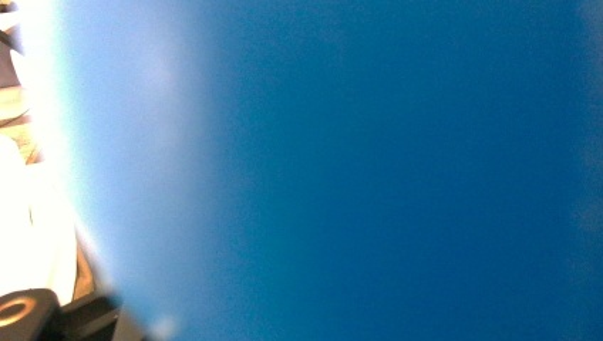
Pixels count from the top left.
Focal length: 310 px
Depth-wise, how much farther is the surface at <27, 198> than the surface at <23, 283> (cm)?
4.4
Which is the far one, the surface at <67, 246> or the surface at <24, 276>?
surface at <67, 246>
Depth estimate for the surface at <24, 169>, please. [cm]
28.7
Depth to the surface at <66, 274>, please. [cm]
25.5
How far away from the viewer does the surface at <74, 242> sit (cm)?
27.6
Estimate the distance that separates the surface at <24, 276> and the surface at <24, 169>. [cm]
11.5
